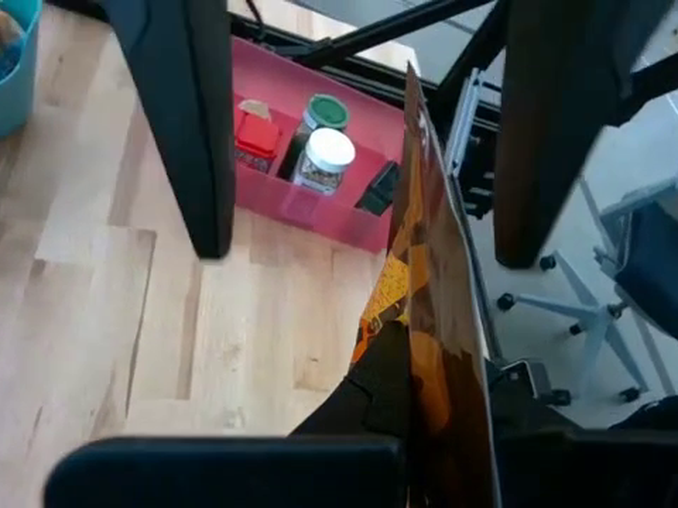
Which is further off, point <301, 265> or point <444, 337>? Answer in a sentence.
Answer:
That would be point <301, 265>.
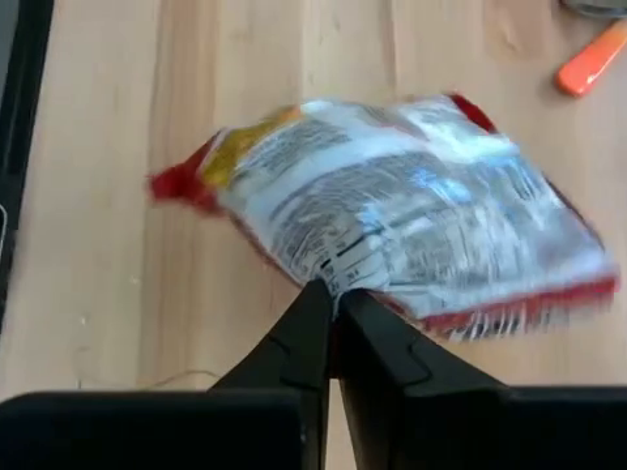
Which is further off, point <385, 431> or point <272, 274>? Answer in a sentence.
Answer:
That would be point <272, 274>.
